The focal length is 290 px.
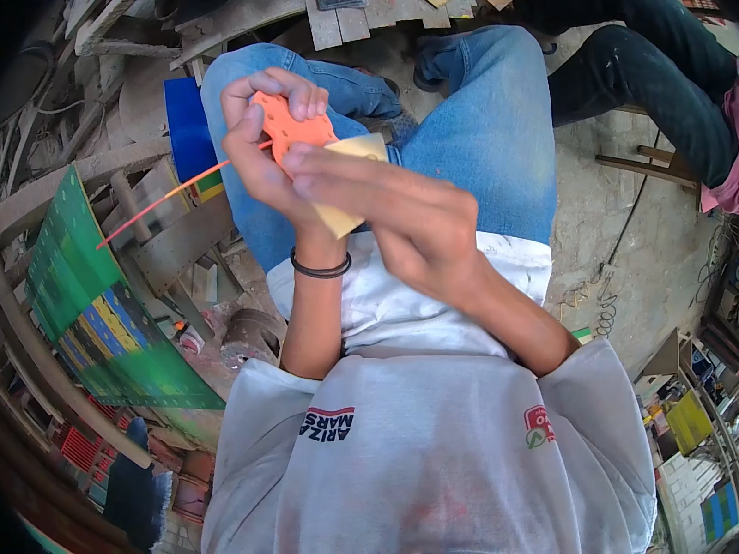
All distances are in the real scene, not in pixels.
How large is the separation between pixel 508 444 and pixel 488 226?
0.692ft

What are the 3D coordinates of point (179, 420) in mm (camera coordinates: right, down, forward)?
(-1562, 1133, 1692)

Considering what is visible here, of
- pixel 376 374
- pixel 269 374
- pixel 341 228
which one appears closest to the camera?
pixel 341 228

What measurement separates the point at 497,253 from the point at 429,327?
0.108 meters

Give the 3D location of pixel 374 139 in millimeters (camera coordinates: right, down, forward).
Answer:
(2, -77, 146)

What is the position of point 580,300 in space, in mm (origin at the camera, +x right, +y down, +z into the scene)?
(931, 100, 1005)

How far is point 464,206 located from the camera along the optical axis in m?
0.141

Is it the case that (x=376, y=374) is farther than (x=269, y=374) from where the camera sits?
No

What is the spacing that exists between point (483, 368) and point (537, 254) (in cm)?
15.0

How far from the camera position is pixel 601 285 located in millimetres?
953

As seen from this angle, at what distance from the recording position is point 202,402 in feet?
1.145

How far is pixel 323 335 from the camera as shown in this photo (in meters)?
0.253

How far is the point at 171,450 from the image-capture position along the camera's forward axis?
2159mm

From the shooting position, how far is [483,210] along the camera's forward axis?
10.64 inches

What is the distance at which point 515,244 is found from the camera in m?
0.279

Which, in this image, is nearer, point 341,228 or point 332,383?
point 341,228

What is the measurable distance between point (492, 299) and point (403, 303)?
0.095 meters

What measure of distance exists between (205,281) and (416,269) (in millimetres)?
526

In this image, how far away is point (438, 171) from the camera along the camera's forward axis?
0.261 m

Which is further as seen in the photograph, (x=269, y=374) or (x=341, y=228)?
(x=269, y=374)

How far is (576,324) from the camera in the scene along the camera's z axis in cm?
106.8

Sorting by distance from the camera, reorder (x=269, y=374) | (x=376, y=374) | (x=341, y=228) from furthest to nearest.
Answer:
(x=269, y=374), (x=376, y=374), (x=341, y=228)

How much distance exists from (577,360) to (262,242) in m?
0.351
